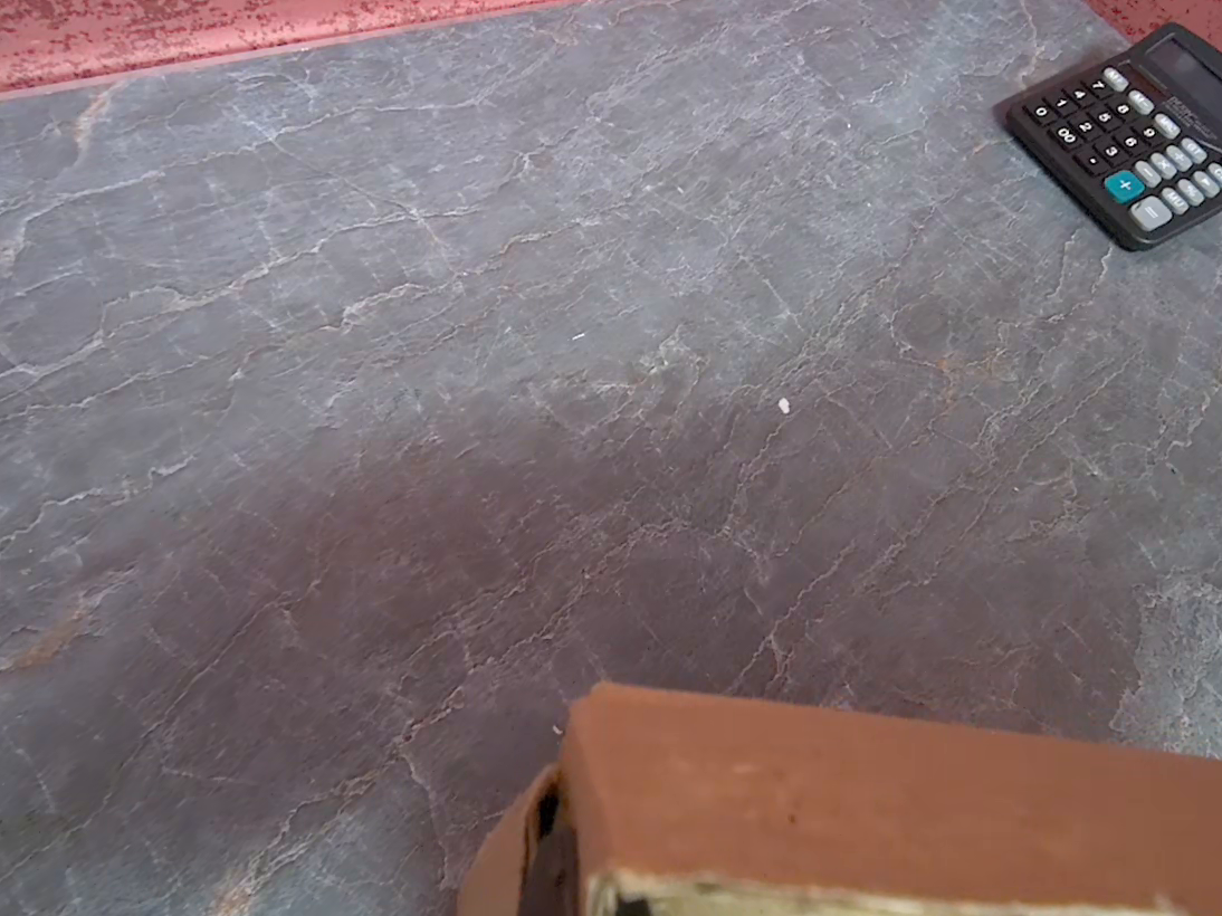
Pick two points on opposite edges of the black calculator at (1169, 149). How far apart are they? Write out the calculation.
Real span ≈ 12.2 cm
Edge pixels: (1116, 56), (1208, 217)
Span in the image = sqrt((1208 - 1116)^2 + (217 - 56)^2) = 185 px
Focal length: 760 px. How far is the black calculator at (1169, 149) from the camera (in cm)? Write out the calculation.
Depth = focal length * real span / span in the image = 760 * 12.2 / 185 = 50.1 cm
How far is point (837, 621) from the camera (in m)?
0.299
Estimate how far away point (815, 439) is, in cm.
34.0
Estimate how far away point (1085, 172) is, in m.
0.452
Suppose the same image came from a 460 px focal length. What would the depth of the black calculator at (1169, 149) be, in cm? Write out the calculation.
Depth = focal length * real span / span in the image = 460 * 12.2 / 185 = 30.3 cm
